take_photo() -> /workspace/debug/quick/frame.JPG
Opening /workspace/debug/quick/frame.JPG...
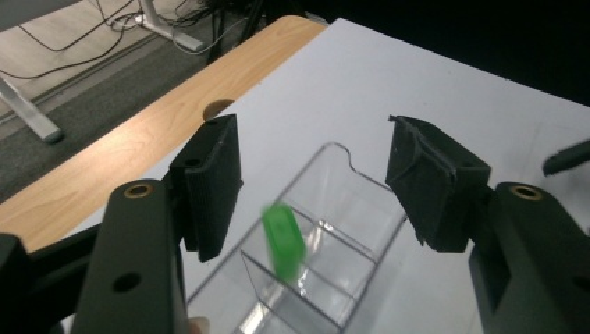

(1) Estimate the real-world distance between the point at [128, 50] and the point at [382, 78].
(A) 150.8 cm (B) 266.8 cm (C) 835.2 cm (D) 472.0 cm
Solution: (A)
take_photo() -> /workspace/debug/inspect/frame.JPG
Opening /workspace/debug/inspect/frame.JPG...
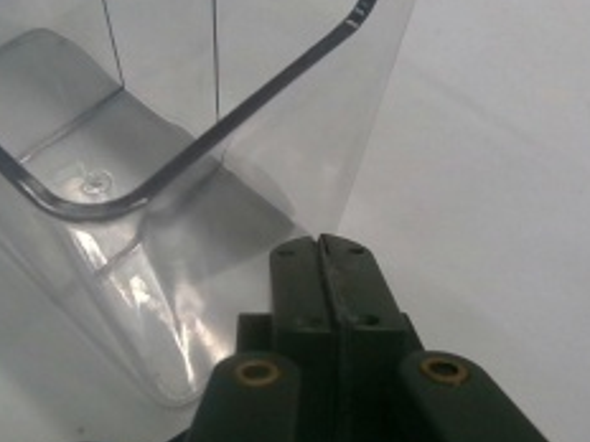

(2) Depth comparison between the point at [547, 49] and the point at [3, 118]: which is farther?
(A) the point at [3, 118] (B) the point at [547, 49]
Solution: (B)
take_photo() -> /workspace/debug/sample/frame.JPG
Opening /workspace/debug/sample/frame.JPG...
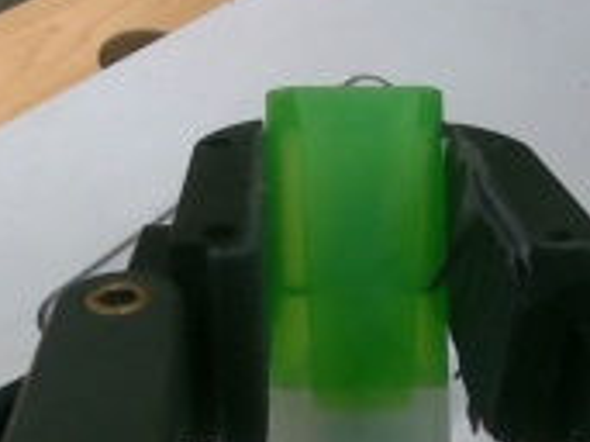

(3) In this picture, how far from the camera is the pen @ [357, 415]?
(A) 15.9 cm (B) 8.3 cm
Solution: (B)
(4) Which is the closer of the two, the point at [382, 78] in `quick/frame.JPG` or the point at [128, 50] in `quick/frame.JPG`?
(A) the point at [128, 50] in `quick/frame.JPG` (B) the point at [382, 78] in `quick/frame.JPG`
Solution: (B)
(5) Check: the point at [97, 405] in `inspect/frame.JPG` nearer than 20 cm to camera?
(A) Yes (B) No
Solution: (A)
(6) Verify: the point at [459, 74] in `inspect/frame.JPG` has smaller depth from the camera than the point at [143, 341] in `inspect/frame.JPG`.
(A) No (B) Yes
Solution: (A)
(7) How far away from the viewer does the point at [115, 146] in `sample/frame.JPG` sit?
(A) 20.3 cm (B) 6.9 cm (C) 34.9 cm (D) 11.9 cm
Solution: (C)
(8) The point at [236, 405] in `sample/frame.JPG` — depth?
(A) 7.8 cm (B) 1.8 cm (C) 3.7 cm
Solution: (A)
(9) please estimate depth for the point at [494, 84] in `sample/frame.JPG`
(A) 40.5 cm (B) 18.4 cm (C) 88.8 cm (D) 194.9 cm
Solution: (A)
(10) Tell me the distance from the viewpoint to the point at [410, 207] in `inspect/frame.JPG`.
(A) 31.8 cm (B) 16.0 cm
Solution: (B)
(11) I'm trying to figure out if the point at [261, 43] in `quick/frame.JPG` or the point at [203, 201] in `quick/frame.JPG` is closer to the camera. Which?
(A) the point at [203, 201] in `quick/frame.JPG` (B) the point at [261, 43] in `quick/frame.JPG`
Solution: (A)
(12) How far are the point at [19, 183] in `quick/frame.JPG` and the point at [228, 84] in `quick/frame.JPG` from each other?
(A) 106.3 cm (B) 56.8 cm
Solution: (A)
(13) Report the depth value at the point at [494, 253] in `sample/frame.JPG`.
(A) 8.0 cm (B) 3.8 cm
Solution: (A)
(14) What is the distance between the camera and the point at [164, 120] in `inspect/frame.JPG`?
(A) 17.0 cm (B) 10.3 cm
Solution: (A)
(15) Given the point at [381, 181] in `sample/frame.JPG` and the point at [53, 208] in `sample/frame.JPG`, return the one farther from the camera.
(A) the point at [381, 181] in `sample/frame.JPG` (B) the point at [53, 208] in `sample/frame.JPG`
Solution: (B)
